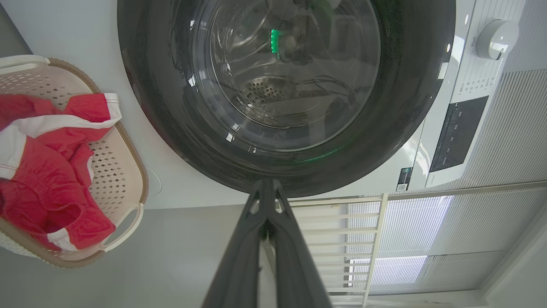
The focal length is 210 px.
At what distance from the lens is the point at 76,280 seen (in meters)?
0.431

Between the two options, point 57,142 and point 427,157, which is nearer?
point 57,142

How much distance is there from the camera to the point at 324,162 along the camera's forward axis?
452mm

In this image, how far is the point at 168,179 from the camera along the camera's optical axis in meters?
0.506

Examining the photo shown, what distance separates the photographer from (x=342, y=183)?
0.429 m

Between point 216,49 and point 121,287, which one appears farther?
point 121,287

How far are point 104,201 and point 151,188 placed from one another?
101mm

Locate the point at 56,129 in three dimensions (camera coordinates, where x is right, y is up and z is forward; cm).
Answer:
(-36.0, 5.4, 32.3)

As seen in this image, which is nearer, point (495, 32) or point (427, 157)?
point (495, 32)

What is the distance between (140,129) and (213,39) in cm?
25.3

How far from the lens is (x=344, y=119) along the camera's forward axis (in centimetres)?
42.8

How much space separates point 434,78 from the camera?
0.322m

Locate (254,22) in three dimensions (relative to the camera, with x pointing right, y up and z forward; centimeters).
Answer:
(-3.4, 25.0, 36.2)

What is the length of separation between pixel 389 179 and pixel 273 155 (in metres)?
0.316

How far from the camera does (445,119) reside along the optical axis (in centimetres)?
46.2

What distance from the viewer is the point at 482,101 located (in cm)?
45.0

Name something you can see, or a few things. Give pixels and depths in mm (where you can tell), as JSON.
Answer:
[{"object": "basket", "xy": [124, 171], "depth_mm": 460}, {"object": "white rail", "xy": [375, 239]}]

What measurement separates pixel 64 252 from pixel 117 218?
4.37 inches
